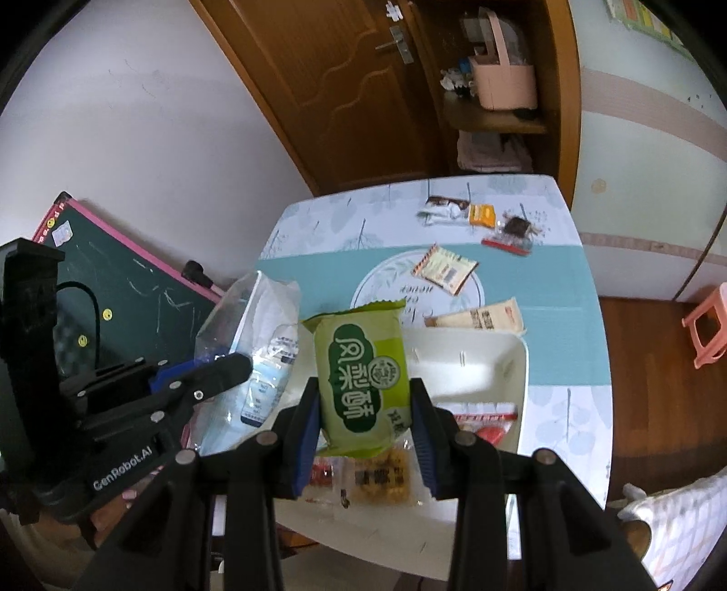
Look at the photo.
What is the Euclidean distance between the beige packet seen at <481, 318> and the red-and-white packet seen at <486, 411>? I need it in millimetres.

~137 mm.

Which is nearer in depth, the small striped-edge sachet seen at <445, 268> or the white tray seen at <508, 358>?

The white tray.

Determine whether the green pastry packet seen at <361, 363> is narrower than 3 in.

Yes.

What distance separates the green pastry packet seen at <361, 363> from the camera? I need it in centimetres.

~11.2 cm.

